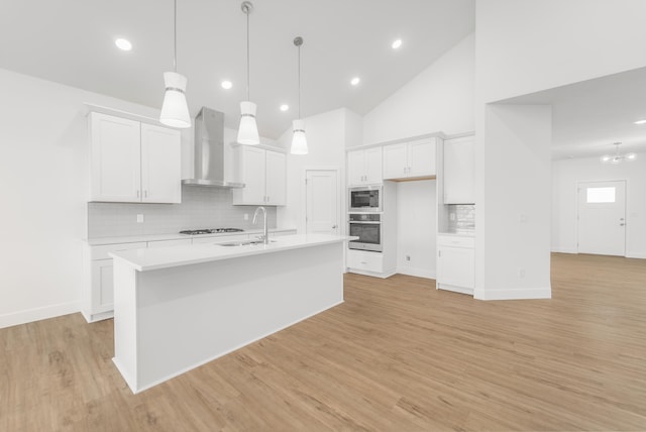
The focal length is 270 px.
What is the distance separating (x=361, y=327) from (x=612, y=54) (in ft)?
13.3

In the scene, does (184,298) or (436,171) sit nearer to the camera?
(184,298)

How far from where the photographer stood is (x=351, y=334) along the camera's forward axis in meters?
2.85

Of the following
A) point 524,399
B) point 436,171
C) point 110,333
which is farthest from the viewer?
point 436,171

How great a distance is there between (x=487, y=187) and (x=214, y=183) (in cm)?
420

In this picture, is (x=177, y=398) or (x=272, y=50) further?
(x=272, y=50)

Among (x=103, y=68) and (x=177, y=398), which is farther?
(x=103, y=68)

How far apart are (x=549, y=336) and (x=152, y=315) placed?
371cm

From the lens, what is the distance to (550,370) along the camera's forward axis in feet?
7.11

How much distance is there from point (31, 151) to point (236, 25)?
2946 millimetres

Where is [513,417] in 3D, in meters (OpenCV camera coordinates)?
(1.19, 1.26, 1.69)

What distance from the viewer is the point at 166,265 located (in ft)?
6.16

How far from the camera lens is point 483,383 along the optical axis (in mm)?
2027

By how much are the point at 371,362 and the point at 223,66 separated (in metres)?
4.27

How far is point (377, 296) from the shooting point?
409cm

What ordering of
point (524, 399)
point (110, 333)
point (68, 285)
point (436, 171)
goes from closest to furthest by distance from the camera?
point (524, 399) → point (110, 333) → point (68, 285) → point (436, 171)

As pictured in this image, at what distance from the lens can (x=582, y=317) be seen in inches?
127

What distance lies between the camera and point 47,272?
3.38 metres

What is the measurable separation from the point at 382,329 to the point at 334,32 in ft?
13.3

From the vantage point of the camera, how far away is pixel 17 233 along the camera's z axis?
10.5ft

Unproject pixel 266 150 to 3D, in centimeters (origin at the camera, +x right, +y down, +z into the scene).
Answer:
(-114, -132, 547)

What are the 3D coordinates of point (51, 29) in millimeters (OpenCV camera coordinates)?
(-2907, -1997, 2889)

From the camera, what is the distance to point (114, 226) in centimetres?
379
